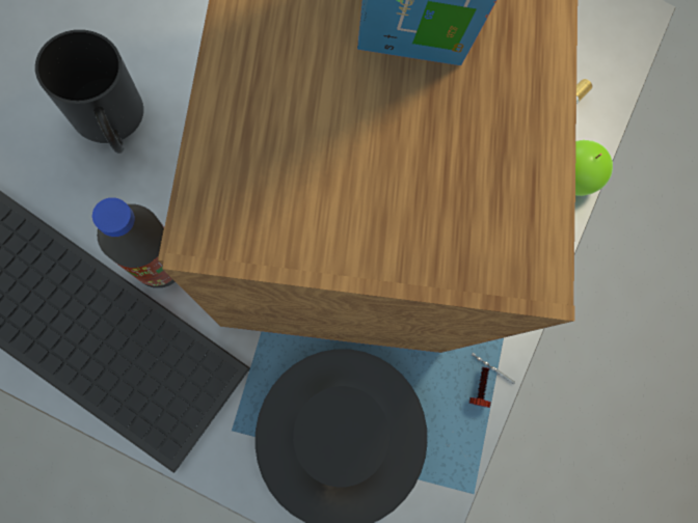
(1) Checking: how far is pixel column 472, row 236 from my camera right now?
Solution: around 356 millimeters
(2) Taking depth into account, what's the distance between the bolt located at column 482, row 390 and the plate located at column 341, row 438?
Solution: around 167 millimeters
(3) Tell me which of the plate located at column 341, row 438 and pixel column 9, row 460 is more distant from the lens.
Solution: pixel column 9, row 460
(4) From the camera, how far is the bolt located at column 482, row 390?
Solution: around 629 millimeters
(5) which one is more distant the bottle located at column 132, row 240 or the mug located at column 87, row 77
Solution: the mug
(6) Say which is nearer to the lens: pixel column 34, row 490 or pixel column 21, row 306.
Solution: pixel column 21, row 306
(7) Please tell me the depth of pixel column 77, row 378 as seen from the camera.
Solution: around 583 millimeters
